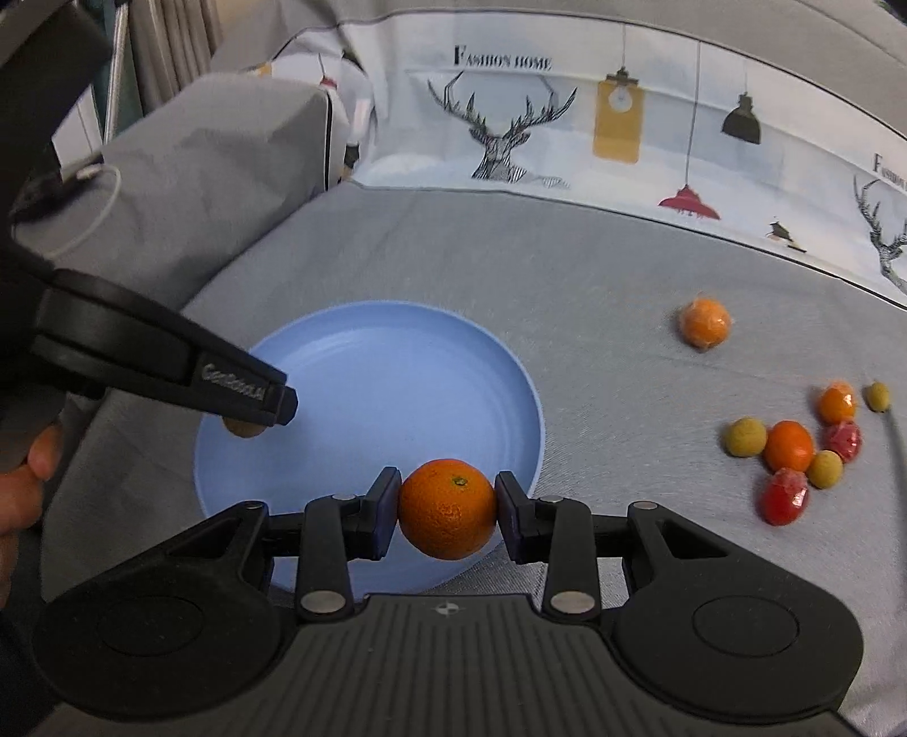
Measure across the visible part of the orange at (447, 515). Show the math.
Physical size ≈ 3.4 cm
Edge pixels: (447, 458), (447, 560)
Size in the image = 560 − 458 = 102 px
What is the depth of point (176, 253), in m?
0.269
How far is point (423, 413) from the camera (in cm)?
25.0
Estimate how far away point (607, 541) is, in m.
0.087
